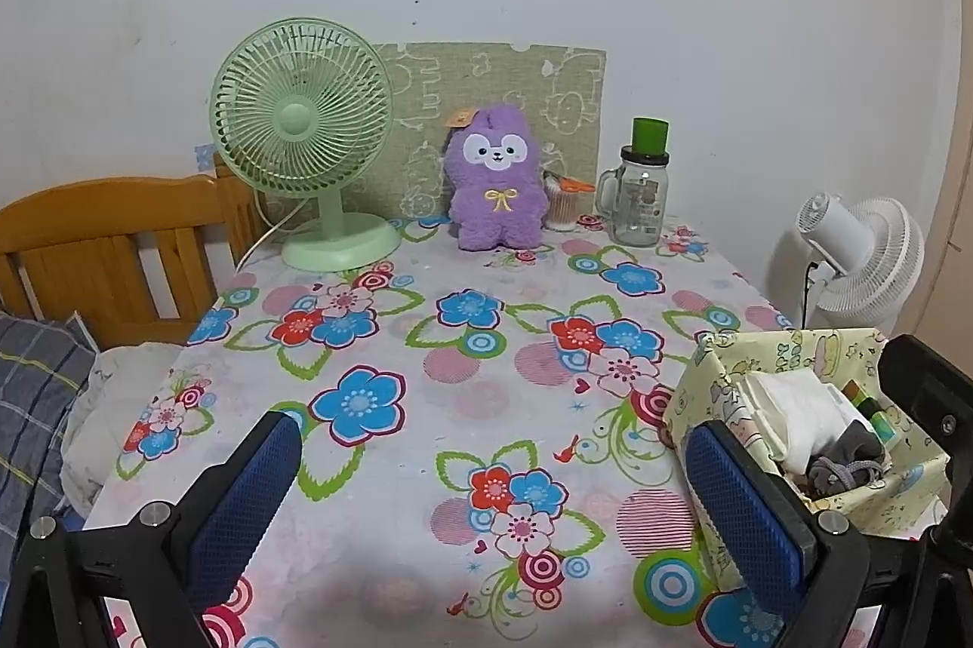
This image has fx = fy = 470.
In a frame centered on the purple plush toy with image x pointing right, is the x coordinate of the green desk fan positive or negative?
negative
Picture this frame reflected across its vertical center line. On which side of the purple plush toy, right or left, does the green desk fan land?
right
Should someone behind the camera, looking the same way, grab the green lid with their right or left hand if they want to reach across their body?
left
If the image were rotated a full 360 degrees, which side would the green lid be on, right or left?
right
